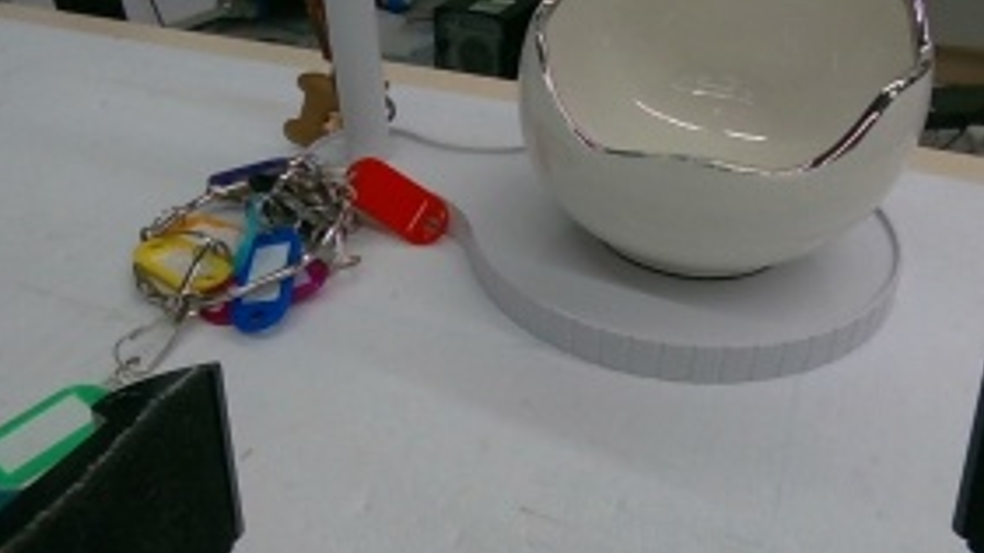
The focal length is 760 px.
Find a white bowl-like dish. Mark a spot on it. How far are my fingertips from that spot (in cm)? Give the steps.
Where the fingertips would meet: at (574, 404), depth ≈ 11.2 cm
White bowl-like dish: at (730, 54), depth ≈ 29.3 cm
Forward = object depth − fingertip depth = 29.3 − 11.2 = 18.1 cm
Right of the fingertips ≈ 7.5 cm
Down from the fingertips ≈ -12.5 cm
Distance = √(forward² + right² + down²) = √(18.1² + 7.5² + (-12.5)²) = 23.2 cm
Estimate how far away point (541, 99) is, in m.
0.241
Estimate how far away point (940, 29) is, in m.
1.927
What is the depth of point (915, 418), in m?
0.238
